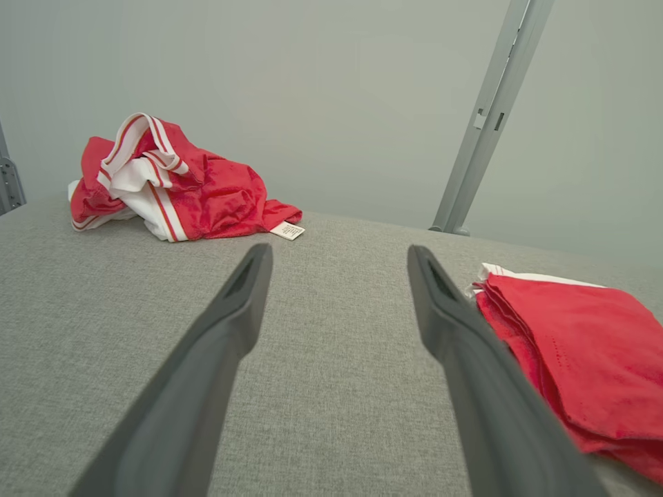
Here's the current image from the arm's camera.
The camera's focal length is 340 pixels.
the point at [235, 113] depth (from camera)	655 mm
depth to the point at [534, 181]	730 mm
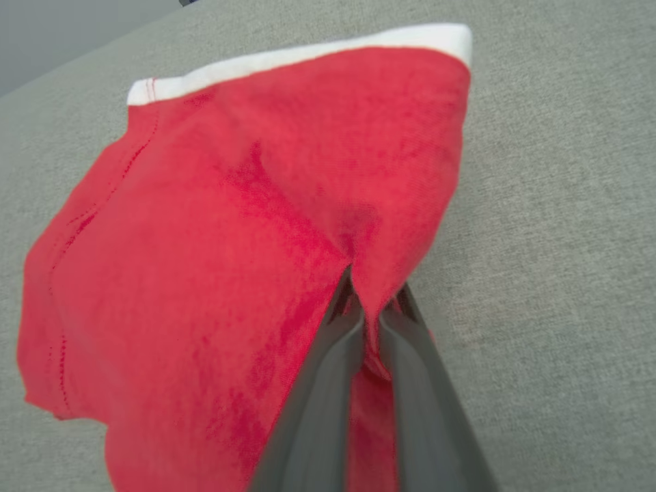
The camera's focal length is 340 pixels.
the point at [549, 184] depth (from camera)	133 mm
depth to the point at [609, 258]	119 mm
